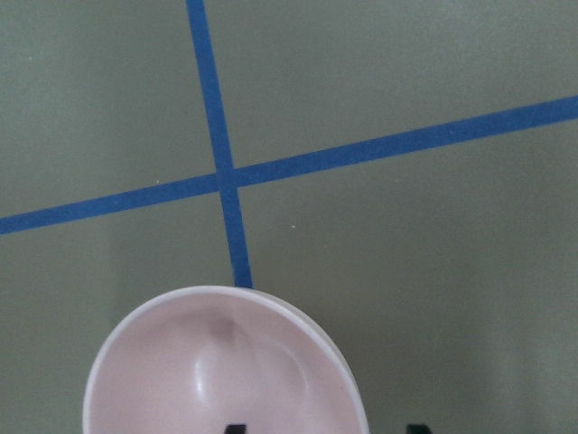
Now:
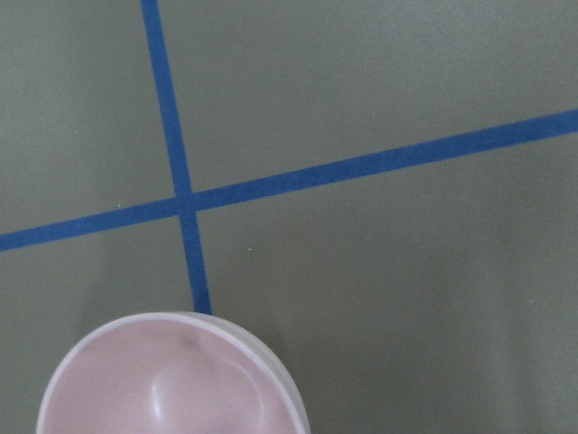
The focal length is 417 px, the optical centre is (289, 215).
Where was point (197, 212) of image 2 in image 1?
[239, 189]
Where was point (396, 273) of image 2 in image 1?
[446, 251]
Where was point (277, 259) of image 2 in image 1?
[322, 236]
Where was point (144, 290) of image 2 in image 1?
[183, 268]
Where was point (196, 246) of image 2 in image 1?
[237, 223]
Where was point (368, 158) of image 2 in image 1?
[419, 133]
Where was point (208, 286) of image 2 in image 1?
[249, 264]
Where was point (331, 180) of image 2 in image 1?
[380, 155]
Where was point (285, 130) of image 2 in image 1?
[332, 104]
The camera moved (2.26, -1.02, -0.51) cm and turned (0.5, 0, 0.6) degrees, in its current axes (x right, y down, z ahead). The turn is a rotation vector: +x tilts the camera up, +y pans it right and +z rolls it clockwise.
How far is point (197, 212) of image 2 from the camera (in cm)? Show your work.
Same point in image 1: (239, 189)
Lens distortion: small
Corrected for the turn = (239, 189) rotated by (-0.5, 0, -0.6) degrees = (239, 193)
Parallax in x = 239 − 197 = 42 px
Pixels from centre = 239 − 289 = -50 px
Depth = (focal length × move right − pixels from centre × move ahead) ÷ parallax = (417 × 2.26 − (-50) × (-0.51)) ÷ 42 = (942.42 − 25.5) ÷ 42 = 916.92 ÷ 42 = 21.8 cm
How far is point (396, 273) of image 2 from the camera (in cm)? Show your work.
Same point in image 1: (446, 251)
Lens distortion: small
Corrected for the turn = (446, 251) rotated by (-0.5, 0, -0.6) degrees = (447, 253)
Parallax in x = 447 − 396 = 51 px
Pixels from centre = 447 − 289 = 158 px
Depth = (focal length × move right − pixels from centre × move ahead) ÷ parallax = (417 × 2.26 − 158 × (-0.51)) ÷ 51 = (942.42 − (-80.58)) ÷ 51 = 1023 ÷ 51 = 20.1 cm
